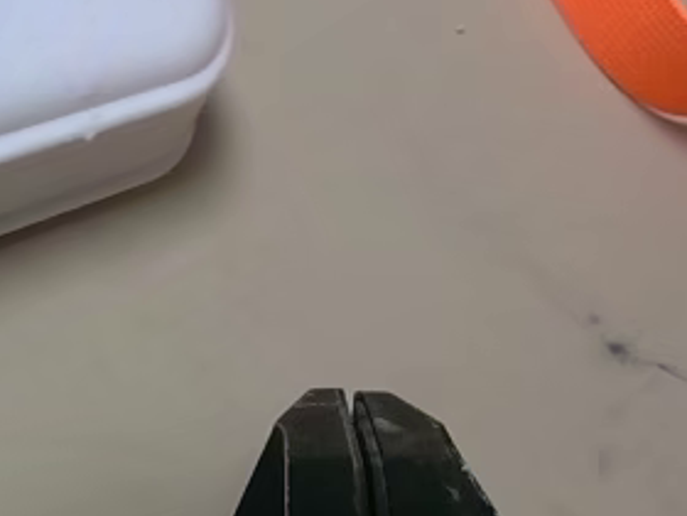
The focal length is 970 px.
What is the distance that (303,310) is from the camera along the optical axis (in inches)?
6.26

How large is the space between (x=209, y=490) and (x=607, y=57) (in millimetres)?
133

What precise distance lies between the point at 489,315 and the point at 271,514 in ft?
0.293

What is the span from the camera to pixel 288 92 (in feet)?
0.581

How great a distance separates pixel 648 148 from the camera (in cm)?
21.6

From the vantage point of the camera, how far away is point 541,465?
16.9cm

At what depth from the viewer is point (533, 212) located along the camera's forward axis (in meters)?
0.193

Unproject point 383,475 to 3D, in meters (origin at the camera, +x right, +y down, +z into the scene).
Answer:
(0.004, 0.022, 0.098)

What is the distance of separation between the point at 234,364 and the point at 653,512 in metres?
0.083

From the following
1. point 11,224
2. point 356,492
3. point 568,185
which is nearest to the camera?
point 356,492

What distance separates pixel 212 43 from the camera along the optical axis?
0.140m

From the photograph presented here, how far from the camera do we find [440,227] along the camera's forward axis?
0.180 metres

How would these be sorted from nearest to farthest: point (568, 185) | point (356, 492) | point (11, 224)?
point (356, 492), point (11, 224), point (568, 185)

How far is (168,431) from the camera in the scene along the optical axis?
13.9 cm

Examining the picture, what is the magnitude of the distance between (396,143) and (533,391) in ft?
0.168

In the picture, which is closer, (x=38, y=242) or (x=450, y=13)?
(x=38, y=242)

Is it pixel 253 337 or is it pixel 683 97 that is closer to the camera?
pixel 253 337

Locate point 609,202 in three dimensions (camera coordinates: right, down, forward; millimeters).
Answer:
(53, -11, 203)

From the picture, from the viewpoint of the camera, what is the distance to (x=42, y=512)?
125 mm

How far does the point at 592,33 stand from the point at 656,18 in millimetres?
14

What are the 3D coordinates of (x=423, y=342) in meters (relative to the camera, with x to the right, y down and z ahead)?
(0.013, 0.015, 0.168)

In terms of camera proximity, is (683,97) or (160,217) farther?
(683,97)

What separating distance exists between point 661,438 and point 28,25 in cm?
13.1
